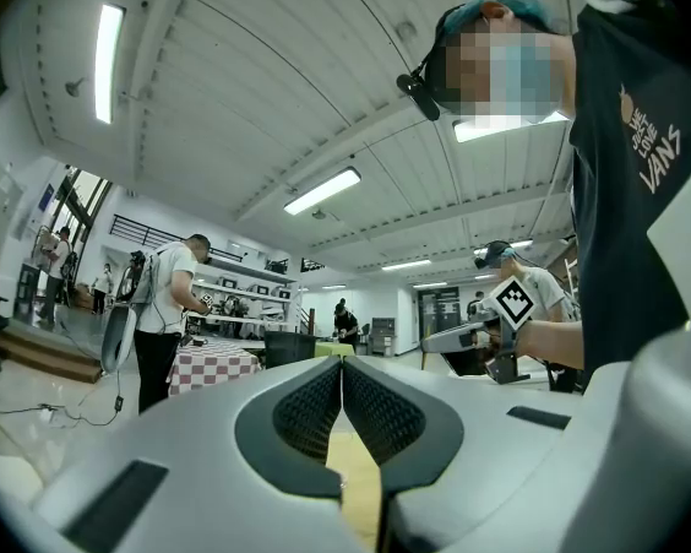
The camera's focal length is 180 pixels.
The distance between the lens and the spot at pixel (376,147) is 184.3 cm.
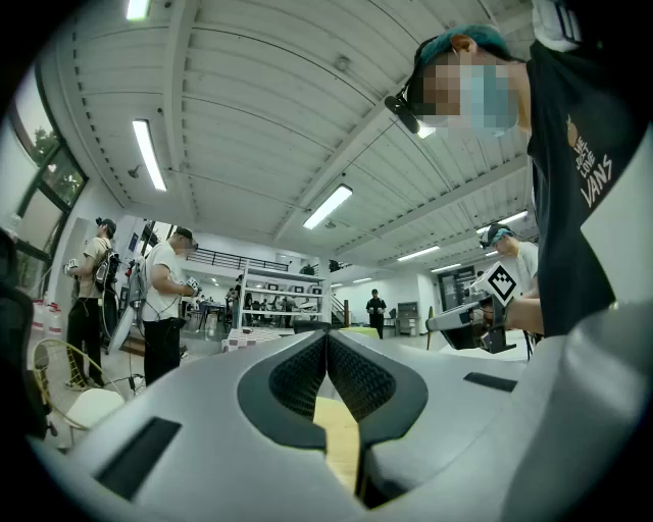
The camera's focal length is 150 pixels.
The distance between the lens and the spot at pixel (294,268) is 633.2 cm.
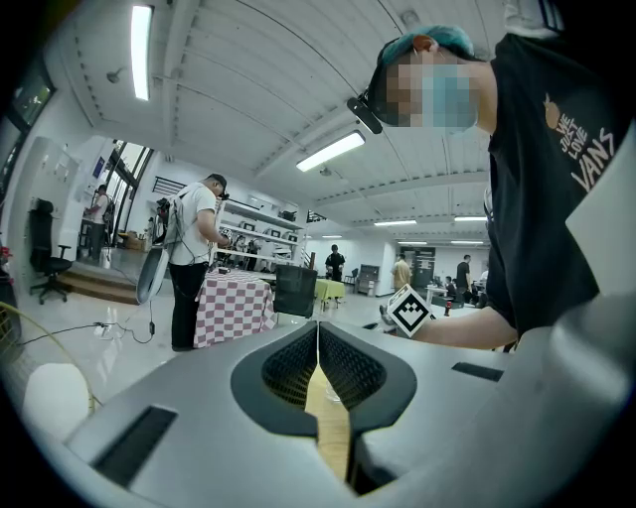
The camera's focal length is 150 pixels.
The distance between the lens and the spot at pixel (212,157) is 251.1 cm.
